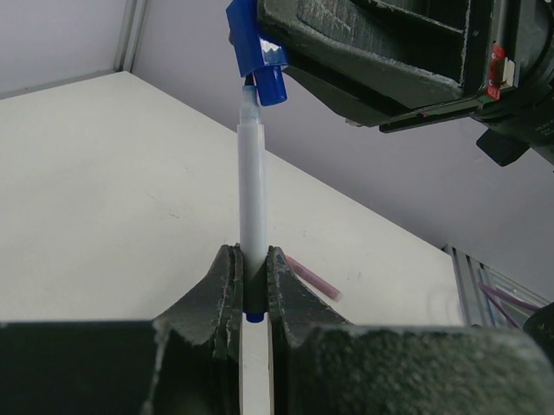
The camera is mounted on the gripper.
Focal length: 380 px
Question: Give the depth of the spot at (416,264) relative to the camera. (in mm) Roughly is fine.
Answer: 602

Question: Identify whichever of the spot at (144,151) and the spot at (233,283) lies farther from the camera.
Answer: spot at (144,151)

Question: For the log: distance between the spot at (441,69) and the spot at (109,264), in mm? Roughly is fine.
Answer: 322

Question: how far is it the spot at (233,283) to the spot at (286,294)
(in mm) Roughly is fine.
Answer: 25

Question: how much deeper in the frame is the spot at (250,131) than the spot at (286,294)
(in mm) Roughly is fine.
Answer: 32

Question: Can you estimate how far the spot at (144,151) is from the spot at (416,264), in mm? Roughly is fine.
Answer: 447

